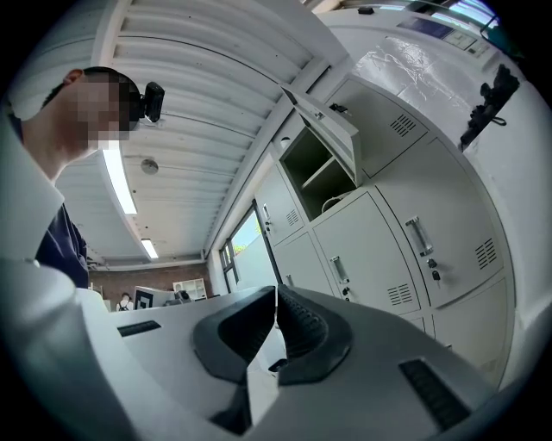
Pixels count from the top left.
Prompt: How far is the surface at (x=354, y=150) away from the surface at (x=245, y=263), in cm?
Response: 277

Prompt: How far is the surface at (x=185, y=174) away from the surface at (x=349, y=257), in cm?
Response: 216

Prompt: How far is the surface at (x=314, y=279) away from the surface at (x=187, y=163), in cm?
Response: 199

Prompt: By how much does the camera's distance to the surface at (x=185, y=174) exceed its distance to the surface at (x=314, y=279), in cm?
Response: 109

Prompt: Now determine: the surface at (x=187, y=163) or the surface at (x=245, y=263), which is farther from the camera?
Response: surface at (x=245, y=263)

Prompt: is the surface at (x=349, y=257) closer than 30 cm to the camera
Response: No.

